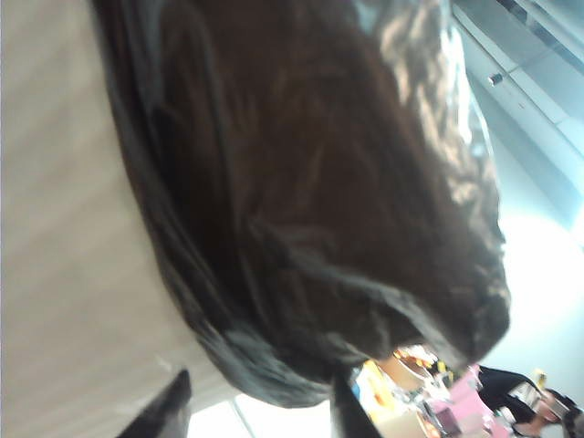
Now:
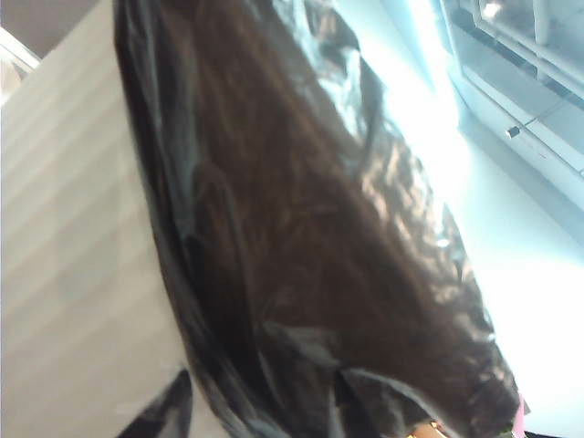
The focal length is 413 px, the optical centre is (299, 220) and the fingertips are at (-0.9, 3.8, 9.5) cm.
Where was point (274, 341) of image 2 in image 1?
[259, 245]
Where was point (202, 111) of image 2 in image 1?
out of view
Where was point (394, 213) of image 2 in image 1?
[416, 85]
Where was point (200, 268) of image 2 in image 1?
[172, 155]
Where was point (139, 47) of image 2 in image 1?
out of view
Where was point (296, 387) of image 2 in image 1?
[280, 299]
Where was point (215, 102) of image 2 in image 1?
out of view
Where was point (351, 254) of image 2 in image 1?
[360, 134]
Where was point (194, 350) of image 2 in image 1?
[166, 255]
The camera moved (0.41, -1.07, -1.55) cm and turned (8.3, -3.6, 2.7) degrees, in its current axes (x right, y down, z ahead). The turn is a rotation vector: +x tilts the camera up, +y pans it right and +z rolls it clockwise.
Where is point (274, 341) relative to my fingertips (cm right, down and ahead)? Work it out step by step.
Same point in image 1: (259, 245)
Lens distortion: small
With the camera's turn undone = (259, 245) rotated by (-8.3, 3.6, -2.7) degrees = (287, 307)
Shift in y = 307 - 341 = -34 px
Pixels from centre = 307 - 220 = 87 px
Depth = (focal length · move down - pixels from centre · move ahead) / shift = (413 · (-1.07) - 87 · (-1.55)) / (-34) = (-441.91 - (-134.85)) / (-34) = -307.06 / (-34) = 9.0 cm
Right of the camera = (x - centre x) · depth / focal length = (274 - 299) · 9.0 / 413 = -0.5 cm
Down from the camera = (y - centre y) · depth / focal length = (341 - 220) · 9.0 / 413 = 2.6 cm
Offset = (right, down, depth) - fingertips = (-0.5, 2.6, 9.0) - (-0.9, 3.8, 9.5) = (0.4, -1.2, -0.5) cm
Between the fingers? maybe
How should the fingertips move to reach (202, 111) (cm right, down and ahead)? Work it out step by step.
Same point in image 1: out of view, so can't triangulate
Depth by eye ≈ 8.7 cm
Right of the camera = (x - centre x) · depth / focal length = (202 - 299) · 8.7 / 413 = -2.0 cm
Down from the camera = (y - centre y) · depth / focal length = (111 - 220) · 8.7 / 413 = -2.3 cm
Offset = (right, down, depth) - fingertips = (-2.0, -2.3, 8.7) - (-0.9, 3.8, 9.5) = (-1.1, -6.1, -0.8) cm
Between the fingers? no
